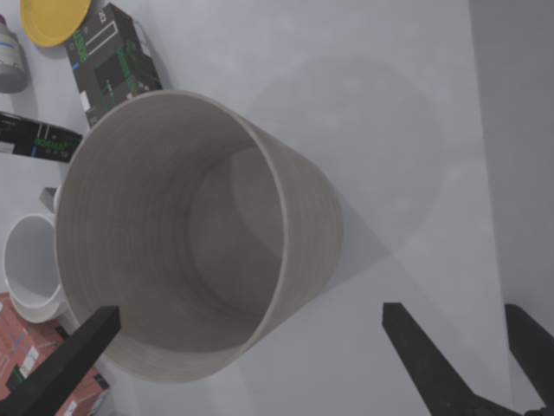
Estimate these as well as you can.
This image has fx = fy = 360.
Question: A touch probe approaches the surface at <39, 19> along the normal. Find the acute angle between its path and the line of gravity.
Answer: 1 deg

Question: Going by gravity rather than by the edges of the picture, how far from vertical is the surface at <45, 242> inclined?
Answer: 2 deg

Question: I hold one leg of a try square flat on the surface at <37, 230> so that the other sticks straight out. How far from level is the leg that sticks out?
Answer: 2 deg

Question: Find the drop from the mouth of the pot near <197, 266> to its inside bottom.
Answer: 15.2 cm

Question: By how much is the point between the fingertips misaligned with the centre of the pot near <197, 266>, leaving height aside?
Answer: 9.5 cm

